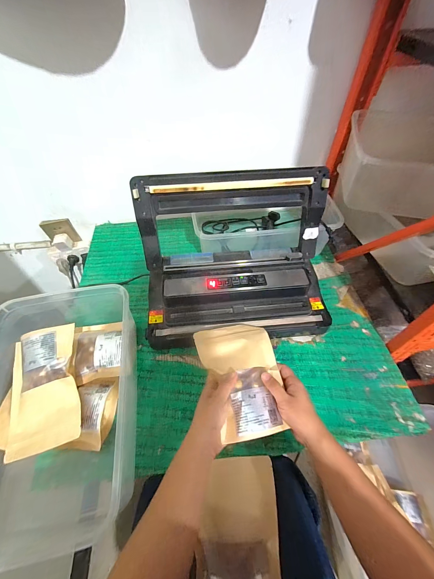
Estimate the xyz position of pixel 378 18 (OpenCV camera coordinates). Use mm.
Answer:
(306, -514, 463)

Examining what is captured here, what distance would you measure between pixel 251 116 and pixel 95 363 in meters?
0.655

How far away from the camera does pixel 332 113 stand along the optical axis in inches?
24.62

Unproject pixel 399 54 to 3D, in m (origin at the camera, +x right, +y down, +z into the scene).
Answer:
(0.363, -0.468, 0.485)

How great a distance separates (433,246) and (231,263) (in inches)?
22.14

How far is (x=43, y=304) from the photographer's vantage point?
1.643 ft

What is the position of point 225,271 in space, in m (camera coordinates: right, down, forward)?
(0.019, -0.041, 0.553)

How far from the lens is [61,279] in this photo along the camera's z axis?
97.6 centimetres

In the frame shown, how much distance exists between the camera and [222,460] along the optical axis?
16.67 inches

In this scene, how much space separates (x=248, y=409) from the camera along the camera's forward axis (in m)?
0.387

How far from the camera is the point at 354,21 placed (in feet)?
1.625

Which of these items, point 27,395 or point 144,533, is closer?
point 144,533

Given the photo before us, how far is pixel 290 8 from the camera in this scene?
46.0cm

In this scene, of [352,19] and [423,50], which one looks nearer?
[423,50]

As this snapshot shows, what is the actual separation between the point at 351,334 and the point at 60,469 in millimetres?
607

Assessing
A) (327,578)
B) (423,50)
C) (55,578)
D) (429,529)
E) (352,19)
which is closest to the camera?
(327,578)

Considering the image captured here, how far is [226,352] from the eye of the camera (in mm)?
450

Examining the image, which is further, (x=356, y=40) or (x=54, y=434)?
(x=356, y=40)

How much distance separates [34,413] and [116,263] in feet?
1.266

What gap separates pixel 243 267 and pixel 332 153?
420 millimetres

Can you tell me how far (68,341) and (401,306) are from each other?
27.60 inches

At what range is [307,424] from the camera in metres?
0.371

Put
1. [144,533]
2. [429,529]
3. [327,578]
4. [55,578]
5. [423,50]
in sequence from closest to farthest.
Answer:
[144,533] < [327,578] < [423,50] < [55,578] < [429,529]
